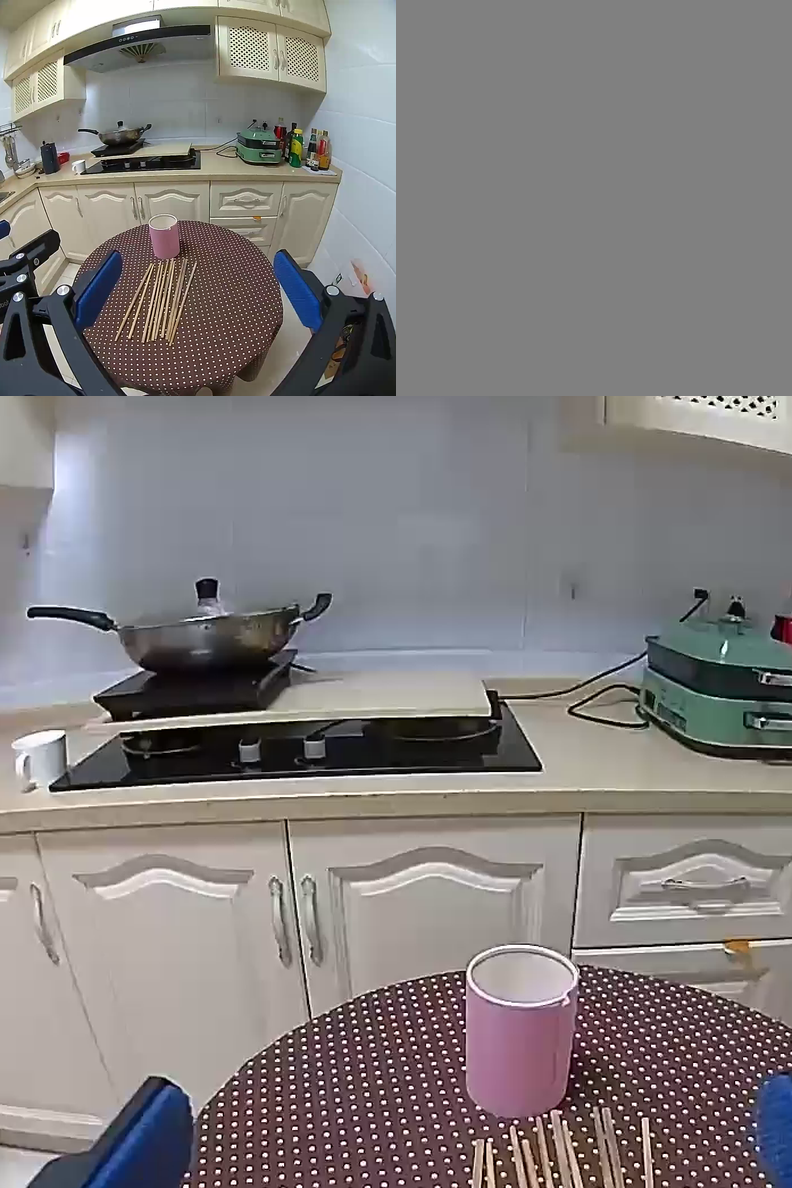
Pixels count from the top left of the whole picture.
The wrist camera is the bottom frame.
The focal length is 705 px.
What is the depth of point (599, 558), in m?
1.301
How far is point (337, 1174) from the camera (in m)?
0.452
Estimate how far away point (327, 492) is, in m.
1.205
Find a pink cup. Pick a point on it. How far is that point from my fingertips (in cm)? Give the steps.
Where the fingertips would meet: pixel (473, 1065), depth: about 13.1 cm
Pink cup: pixel (523, 1030), depth: about 47.0 cm
Ahead = object depth - fingertip depth = 47.0 - 13.1 = 33.9 cm
Right of the fingertips: about 3.3 cm
Down from the fingertips: about 6.6 cm
Straight-line distance = sqrt(ahead^2 + right^2 + down^2) = sqrt(33.9^2 + 3.3^2 + 6.6^2) = 34.7 cm
